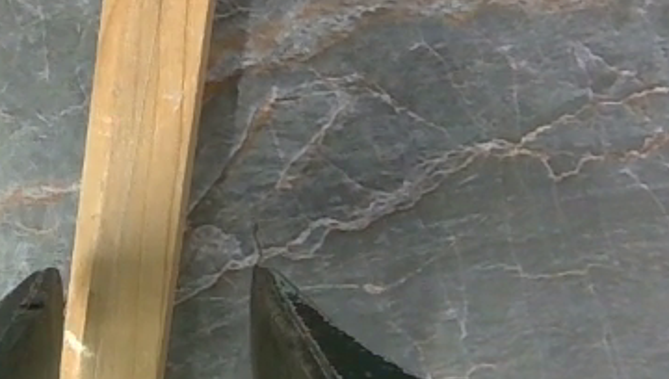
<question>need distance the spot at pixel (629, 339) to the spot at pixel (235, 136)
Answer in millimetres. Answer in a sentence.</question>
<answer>The real-world distance between the spot at pixel (629, 339) and the spot at pixel (235, 136) is approximately 85 mm.</answer>
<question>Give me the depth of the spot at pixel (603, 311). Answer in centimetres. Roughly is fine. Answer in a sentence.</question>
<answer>The camera sees the spot at pixel (603, 311) at a depth of 17 cm.</answer>
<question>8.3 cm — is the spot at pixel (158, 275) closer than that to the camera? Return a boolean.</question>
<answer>false</answer>
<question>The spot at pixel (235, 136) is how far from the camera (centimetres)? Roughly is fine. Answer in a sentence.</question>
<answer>The spot at pixel (235, 136) appears at a camera distance of 16 cm.</answer>
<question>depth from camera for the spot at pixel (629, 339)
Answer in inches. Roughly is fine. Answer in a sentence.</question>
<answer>From where the picture was taken, the spot at pixel (629, 339) is about 7 in away.</answer>
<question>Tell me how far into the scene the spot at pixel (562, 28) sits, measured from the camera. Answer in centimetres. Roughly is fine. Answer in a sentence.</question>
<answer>Along the camera's viewing axis, the spot at pixel (562, 28) is 16 cm out.</answer>
